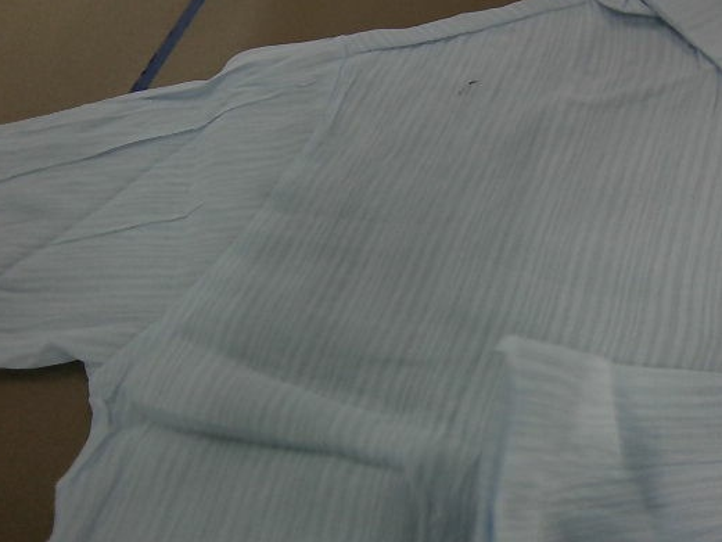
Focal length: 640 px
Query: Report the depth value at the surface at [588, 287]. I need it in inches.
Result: About 10.4 inches.
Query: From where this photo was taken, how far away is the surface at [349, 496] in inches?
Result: About 9.6 inches.
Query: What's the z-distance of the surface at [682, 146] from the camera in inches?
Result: About 11.4 inches.
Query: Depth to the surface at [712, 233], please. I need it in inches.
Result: About 10.4 inches.
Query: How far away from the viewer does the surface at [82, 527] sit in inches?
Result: About 10.2 inches.
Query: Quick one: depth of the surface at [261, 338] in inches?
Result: About 11.2 inches.
